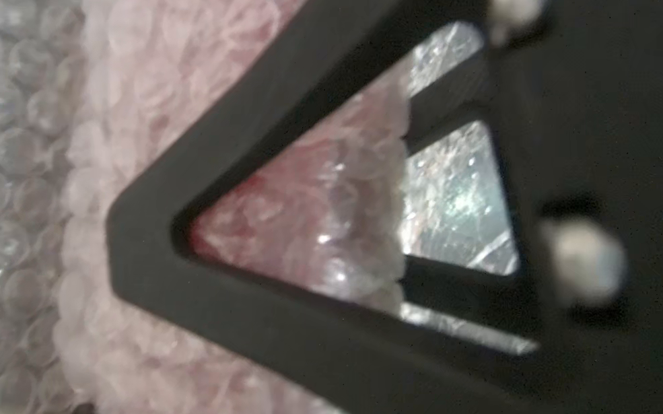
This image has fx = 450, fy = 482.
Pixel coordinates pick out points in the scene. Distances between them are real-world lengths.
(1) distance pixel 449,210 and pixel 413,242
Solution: About 21 mm
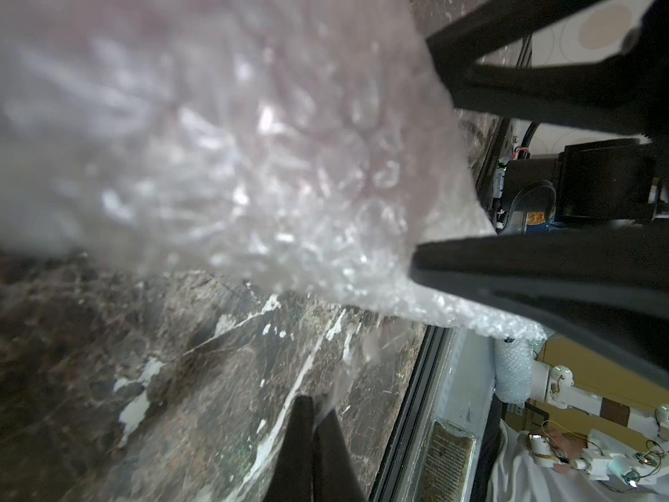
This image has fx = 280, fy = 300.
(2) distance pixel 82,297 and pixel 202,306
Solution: About 34 mm
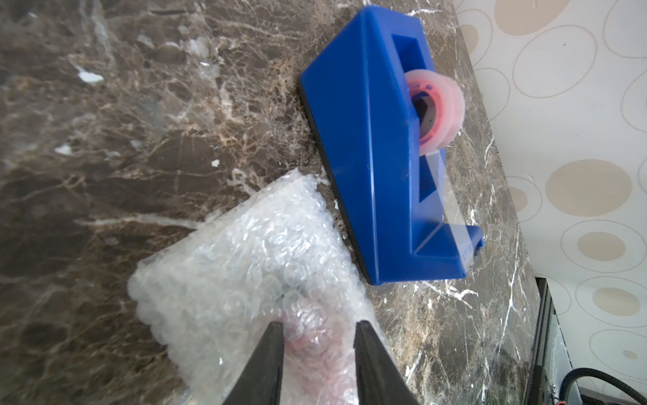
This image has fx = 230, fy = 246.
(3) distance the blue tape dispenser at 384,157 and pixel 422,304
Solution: About 152 mm
